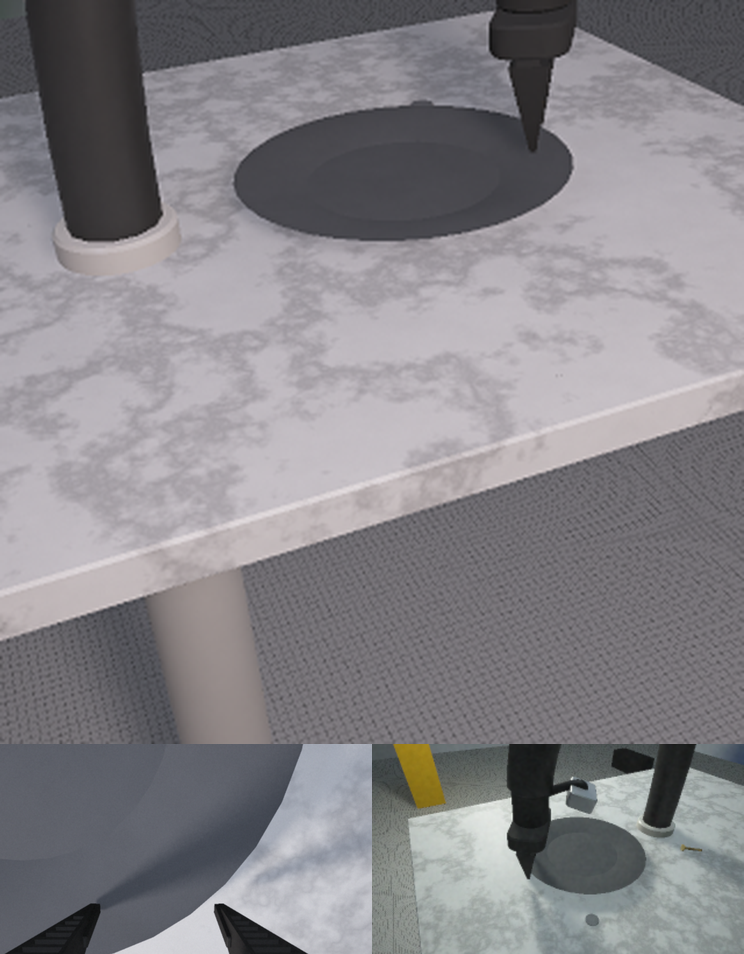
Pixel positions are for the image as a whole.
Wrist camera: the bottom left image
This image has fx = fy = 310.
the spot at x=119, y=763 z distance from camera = 5.6 inches
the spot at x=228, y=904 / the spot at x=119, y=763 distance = 3.7 inches
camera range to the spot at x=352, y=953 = 7.5 inches
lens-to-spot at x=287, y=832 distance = 6.4 inches
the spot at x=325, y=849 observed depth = 6.6 inches
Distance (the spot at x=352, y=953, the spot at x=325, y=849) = 2.7 inches
